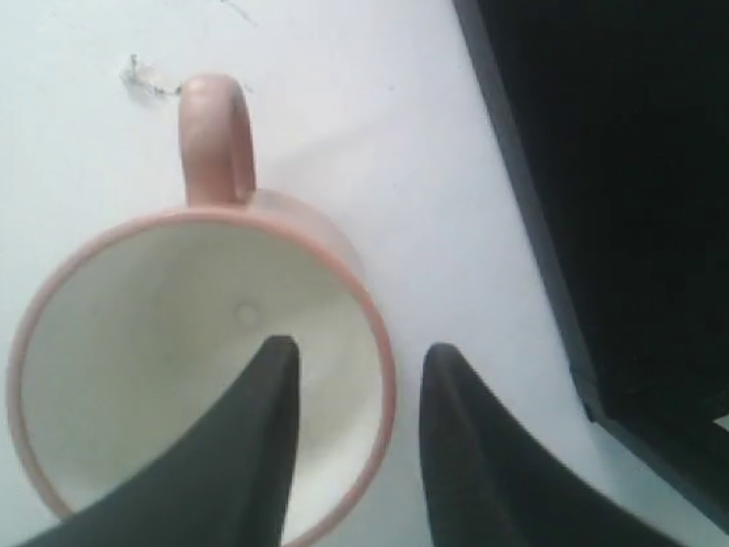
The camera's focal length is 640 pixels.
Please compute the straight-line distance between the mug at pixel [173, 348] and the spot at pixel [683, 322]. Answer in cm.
~16.8 cm
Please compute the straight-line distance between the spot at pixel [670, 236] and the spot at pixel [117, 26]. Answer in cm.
~19.7 cm
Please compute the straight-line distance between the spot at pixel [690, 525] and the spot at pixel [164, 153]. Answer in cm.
~22.9 cm
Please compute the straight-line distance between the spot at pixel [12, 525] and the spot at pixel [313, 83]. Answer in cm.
~18.0 cm
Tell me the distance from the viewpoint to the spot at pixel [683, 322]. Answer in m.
~0.218 m
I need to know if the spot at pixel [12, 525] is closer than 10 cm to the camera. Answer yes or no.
no
